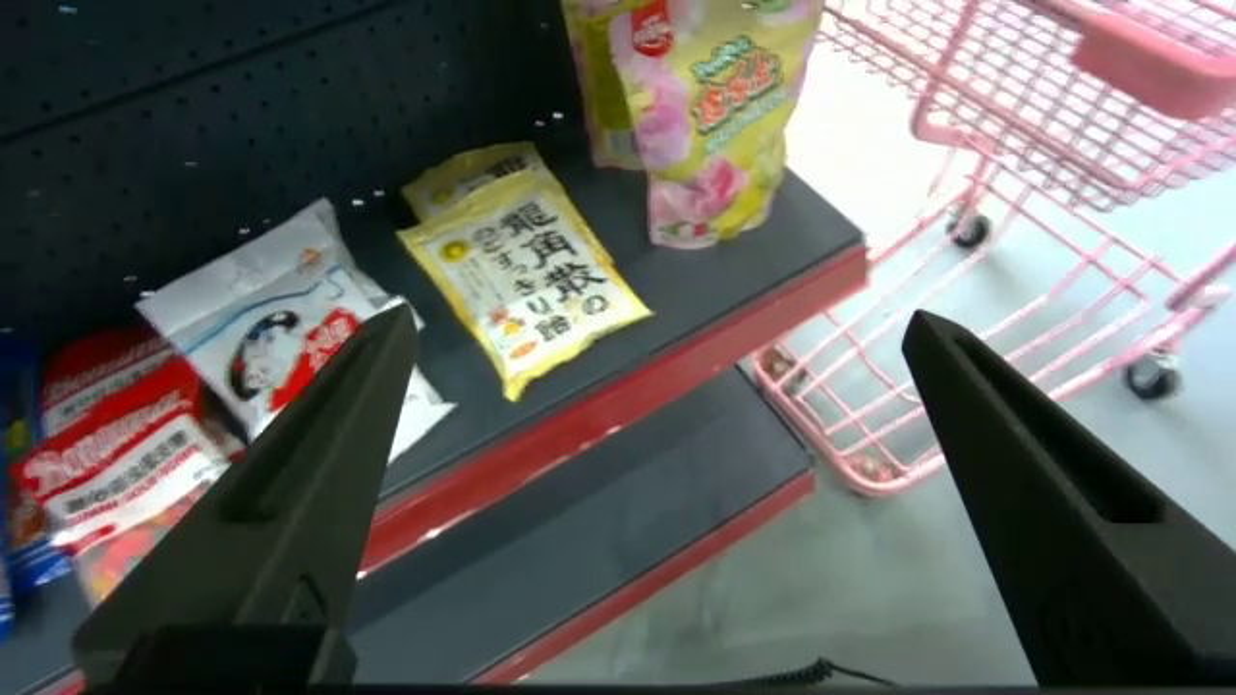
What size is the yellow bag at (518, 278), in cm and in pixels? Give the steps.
Physical span ≈ 13.5 cm
Endpoints: (460, 317), (590, 230)
Span in the image = √((590 - 460)² + (317 - 230)²) = 156 px
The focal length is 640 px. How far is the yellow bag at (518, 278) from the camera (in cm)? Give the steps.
Distance = focal length × physical span / span in the image = 640 × 13.5 / 156 = 55.4 cm
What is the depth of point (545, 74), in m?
0.606
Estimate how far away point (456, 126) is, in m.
0.598
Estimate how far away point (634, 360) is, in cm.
50.8
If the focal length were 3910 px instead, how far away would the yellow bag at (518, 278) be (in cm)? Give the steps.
Distance = focal length × physical span / span in the image = 3910 × 13.5 / 156 = 338.4 cm
